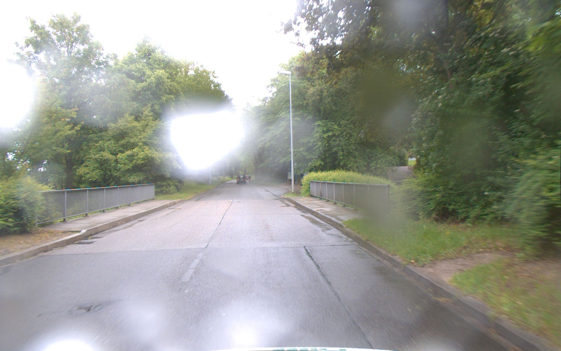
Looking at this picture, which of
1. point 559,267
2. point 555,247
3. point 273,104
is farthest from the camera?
point 273,104

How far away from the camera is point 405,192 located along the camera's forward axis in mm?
12897

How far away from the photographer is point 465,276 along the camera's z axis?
640cm

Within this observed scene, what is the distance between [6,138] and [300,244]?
878 cm

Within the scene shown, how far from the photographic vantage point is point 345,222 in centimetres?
1346

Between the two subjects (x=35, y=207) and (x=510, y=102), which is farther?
(x=35, y=207)

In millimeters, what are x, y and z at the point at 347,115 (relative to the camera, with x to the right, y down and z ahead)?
(4831, -4151, 36342)

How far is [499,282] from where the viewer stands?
232 inches

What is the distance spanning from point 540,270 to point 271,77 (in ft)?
125

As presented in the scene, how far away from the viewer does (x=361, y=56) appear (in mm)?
12657

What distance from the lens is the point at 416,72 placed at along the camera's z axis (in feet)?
47.8

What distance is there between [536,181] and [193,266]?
5354mm

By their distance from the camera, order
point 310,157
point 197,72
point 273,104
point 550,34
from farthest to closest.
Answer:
point 197,72 → point 273,104 → point 310,157 → point 550,34

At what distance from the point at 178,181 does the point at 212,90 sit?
448 inches

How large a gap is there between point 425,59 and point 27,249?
11.3 meters

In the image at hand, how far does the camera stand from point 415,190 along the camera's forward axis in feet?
40.4

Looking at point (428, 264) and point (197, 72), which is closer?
point (428, 264)

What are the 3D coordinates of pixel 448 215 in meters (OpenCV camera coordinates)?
(4.13, 1.04, 11.97)

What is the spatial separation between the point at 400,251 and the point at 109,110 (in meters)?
31.0

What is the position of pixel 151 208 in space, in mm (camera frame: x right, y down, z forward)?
(-6184, 1592, 21865)

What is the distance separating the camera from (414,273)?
24.5 feet

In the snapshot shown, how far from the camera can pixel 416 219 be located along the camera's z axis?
1128 cm

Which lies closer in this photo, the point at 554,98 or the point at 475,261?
the point at 475,261
